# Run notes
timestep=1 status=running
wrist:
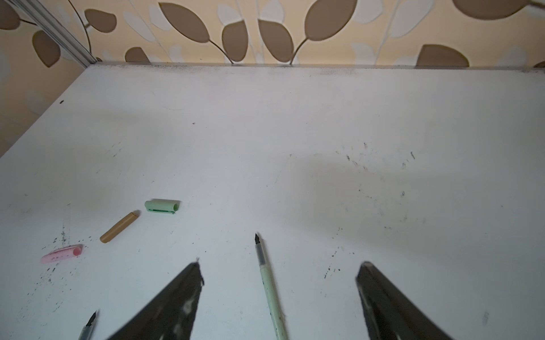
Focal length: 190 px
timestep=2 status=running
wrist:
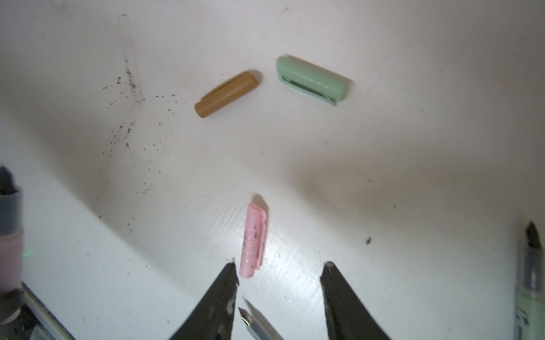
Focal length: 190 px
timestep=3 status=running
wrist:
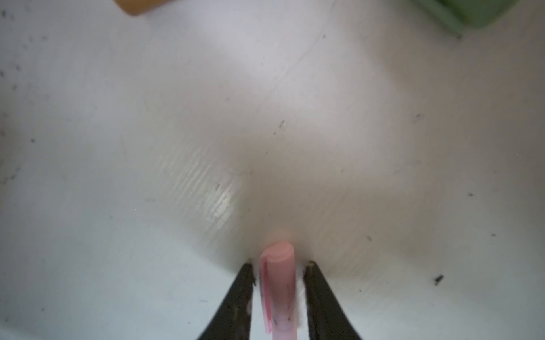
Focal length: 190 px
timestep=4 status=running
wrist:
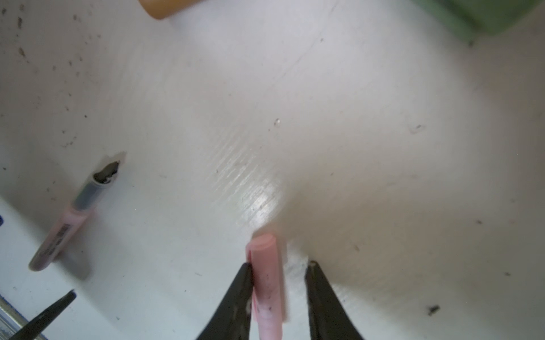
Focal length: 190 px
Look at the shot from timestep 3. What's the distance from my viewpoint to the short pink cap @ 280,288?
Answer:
8.9cm
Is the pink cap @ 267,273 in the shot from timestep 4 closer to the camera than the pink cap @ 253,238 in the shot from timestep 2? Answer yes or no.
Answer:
yes
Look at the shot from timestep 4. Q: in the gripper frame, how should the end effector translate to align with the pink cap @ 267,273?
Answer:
left: 0.5cm, up: 0.2cm
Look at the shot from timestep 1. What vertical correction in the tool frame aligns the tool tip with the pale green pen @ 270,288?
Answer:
down: 15.0cm
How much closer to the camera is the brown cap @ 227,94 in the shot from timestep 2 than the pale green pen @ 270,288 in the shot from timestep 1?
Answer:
8.0cm
